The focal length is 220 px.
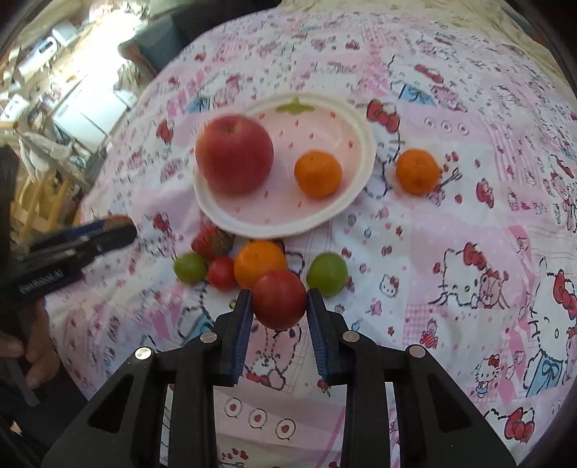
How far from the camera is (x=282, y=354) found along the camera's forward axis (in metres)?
0.150

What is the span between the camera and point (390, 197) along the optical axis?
0.183 metres

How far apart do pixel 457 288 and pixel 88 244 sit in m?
0.271

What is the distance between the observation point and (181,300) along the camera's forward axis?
0.190 m

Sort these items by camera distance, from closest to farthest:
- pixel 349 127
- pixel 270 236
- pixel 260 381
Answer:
pixel 260 381, pixel 270 236, pixel 349 127

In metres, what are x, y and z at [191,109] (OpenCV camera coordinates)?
(-0.143, -0.213, 0.297)

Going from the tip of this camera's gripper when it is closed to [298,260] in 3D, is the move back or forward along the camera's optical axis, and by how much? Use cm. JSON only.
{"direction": "forward", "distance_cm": 5.9}

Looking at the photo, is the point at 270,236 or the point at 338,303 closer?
the point at 338,303

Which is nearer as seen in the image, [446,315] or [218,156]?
[446,315]

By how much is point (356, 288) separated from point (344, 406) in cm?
9.1

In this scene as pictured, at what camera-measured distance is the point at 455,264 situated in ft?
0.444

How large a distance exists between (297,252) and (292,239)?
1.3cm

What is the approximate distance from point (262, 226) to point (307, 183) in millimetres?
55

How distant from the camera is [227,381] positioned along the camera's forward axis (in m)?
0.061

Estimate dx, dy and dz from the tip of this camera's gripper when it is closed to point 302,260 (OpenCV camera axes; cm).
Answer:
(1.8, -1.9, 5.7)

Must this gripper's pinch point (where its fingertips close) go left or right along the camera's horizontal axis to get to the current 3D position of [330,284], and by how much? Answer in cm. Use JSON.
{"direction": "right", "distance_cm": 3.6}

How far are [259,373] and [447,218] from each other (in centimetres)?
20.4

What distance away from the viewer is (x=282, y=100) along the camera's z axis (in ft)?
0.816

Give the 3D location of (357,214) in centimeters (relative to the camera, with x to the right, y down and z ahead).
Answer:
(6.8, -2.2, 18.6)

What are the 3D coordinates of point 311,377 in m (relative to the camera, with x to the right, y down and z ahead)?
(0.022, 0.096, 0.132)

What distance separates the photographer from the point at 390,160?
0.197 meters

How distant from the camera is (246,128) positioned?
0.189 meters

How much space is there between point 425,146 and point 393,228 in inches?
4.18

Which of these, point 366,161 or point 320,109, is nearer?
point 366,161

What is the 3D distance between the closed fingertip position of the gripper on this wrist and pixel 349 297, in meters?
0.061

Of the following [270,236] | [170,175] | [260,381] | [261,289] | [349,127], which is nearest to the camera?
[261,289]

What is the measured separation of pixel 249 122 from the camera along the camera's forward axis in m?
0.194
